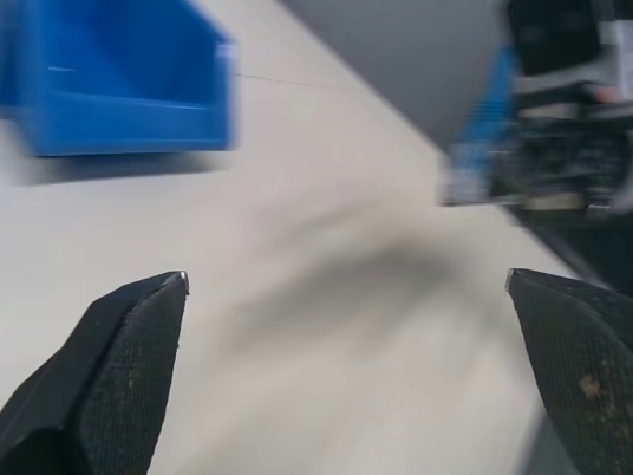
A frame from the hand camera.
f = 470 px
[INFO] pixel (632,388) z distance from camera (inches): 2.5
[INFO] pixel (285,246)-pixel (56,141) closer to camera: pixel (56,141)
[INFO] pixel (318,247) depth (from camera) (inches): 13.0
